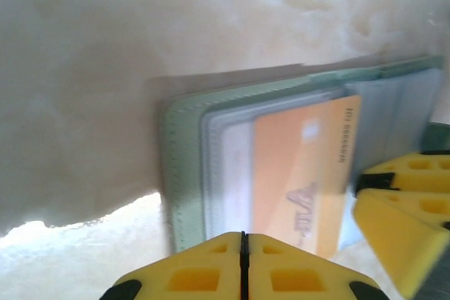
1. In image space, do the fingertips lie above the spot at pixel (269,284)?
yes
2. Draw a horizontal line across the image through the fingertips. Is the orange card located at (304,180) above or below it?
above
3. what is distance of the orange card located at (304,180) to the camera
12.5 cm
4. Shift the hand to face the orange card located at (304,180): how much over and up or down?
2.3 cm to the right, then 0.1 cm up
